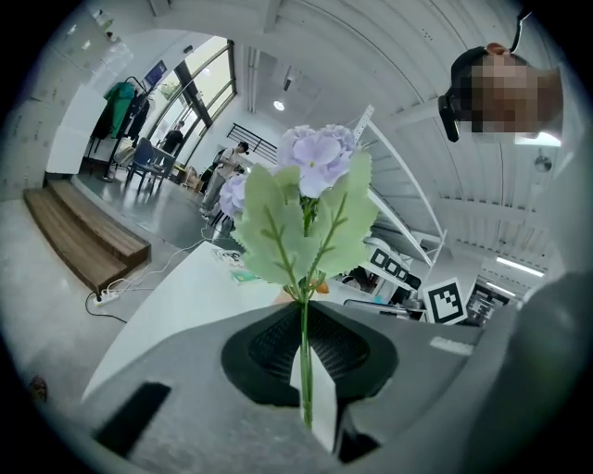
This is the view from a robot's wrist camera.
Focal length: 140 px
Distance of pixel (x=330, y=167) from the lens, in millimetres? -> around 96 millimetres
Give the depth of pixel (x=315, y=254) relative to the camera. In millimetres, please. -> around 96 millimetres
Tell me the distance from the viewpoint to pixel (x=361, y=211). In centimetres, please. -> around 9.1 centimetres
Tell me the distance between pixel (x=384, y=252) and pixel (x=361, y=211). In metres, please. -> around 1.317 metres
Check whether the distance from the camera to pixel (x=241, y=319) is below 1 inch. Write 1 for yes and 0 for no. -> 0
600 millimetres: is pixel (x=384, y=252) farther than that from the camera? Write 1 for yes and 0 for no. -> 1
